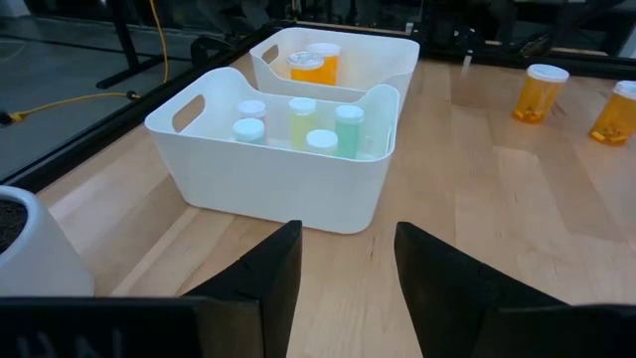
Approach-axis distance from fingertips to the white pot seen at <43, 268>, please. Round it.
5 centimetres.
How much lateral travel brings the tool tip in line with the white pot seen at <43, 268>? Round it.
Left: 16 centimetres.
Based on the hand-eye camera, up or down to aim at the white pot seen at <43, 268>?
Down.
